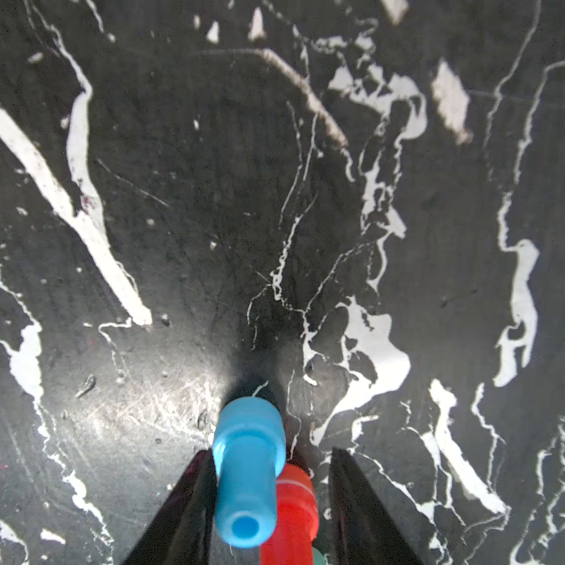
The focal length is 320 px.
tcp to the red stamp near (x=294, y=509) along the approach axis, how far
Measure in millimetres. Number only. 6
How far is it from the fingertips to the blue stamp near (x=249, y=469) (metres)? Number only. 0.008
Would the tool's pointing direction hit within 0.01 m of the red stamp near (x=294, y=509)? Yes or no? No.
